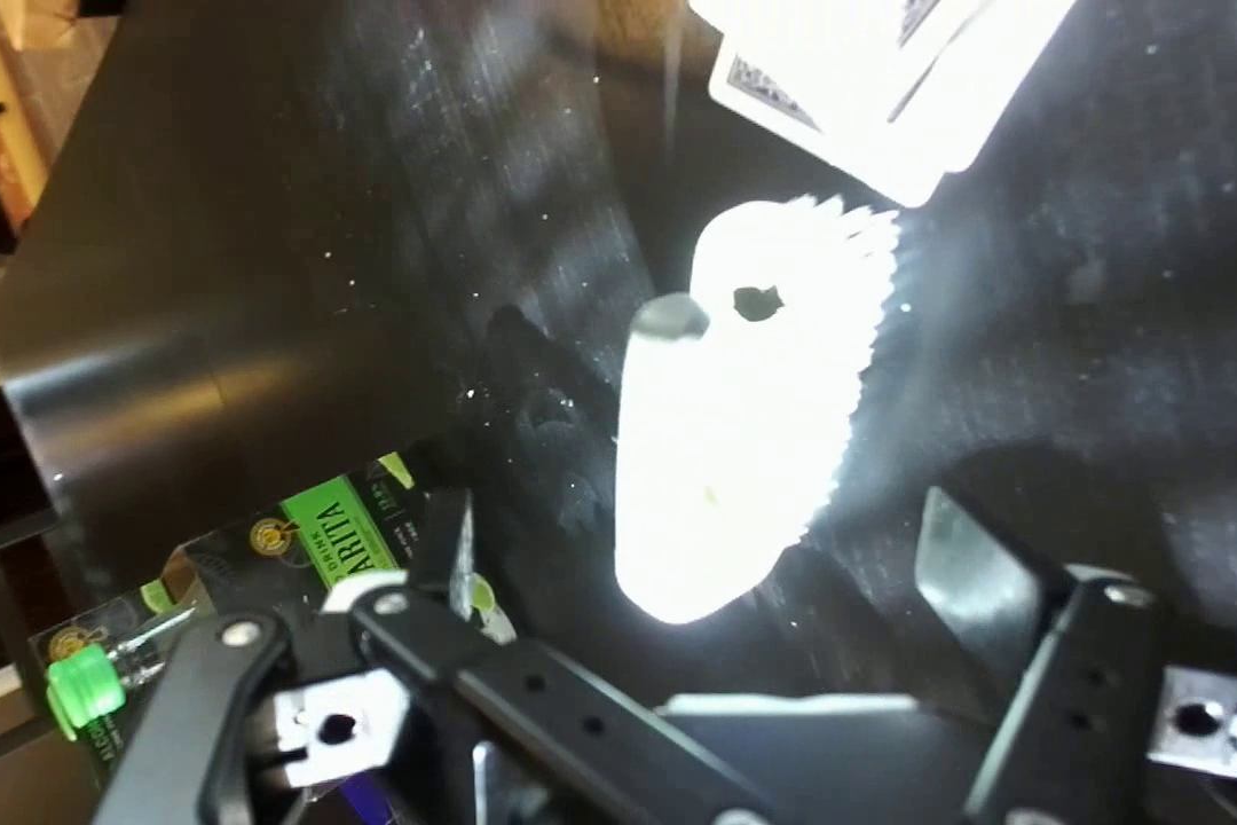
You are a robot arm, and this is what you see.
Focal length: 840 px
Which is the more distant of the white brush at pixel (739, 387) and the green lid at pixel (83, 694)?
The green lid is further away.
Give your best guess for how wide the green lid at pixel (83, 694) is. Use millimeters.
About 29 millimeters.
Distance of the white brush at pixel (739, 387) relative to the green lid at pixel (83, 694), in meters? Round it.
Roughly 0.26 meters in a straight line.
